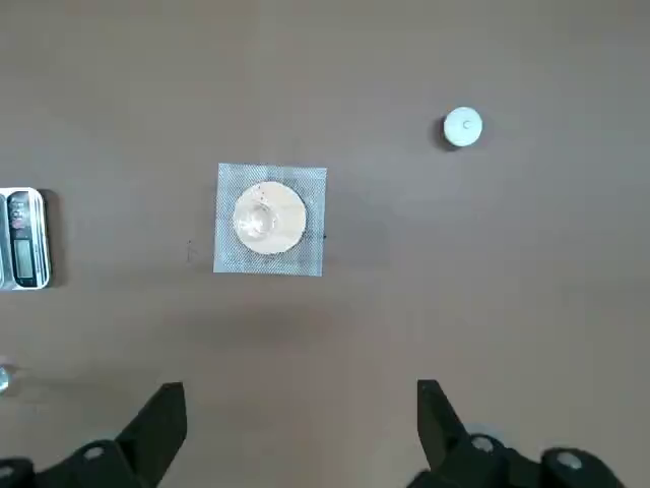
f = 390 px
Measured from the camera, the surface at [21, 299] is 59.6 centimetres away.
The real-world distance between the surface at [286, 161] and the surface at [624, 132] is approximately 48.7 centimetres.
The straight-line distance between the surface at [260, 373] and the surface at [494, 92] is 53.8 centimetres.
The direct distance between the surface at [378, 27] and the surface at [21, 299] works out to 66.7 centimetres.
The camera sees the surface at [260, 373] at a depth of 59.9 centimetres.
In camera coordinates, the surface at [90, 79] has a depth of 56.8 centimetres.
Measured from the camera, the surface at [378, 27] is 55.5 centimetres away.
